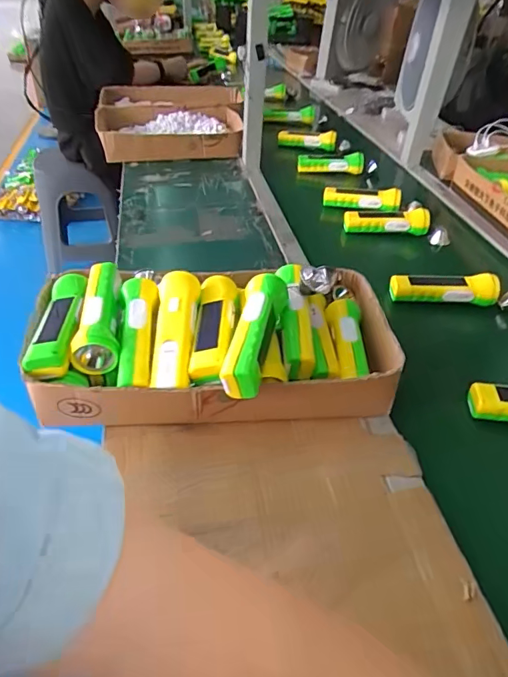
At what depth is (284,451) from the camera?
509mm

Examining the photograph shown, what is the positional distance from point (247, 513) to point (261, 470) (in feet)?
0.157

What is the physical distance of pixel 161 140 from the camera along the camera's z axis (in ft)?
3.798

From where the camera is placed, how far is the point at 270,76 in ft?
8.467

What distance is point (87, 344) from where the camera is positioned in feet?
1.617

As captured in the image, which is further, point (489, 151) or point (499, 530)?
point (489, 151)

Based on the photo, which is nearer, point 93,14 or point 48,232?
point 93,14

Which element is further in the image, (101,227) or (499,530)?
(101,227)

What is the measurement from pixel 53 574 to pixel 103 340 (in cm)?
34.5

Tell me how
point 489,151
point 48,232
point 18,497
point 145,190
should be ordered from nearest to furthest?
point 18,497, point 145,190, point 489,151, point 48,232

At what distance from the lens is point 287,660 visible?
0.753 feet

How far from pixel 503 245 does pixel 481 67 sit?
1128mm

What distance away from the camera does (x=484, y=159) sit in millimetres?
1160

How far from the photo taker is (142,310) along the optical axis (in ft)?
1.826

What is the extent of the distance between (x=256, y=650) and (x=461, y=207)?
3.384 ft

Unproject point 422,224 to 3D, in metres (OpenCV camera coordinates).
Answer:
(0.331, -0.225, 0.906)

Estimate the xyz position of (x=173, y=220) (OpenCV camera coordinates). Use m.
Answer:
(-0.164, -0.238, 0.931)

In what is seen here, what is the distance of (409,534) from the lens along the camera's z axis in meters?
0.452

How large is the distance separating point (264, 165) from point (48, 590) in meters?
1.268

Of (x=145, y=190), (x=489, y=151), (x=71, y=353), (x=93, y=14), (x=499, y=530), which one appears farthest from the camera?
(x=93, y=14)

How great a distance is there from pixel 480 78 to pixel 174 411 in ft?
6.003

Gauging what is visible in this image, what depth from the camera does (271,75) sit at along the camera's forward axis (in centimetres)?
258.2

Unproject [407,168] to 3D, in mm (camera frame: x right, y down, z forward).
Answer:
(407, -451, 1220)
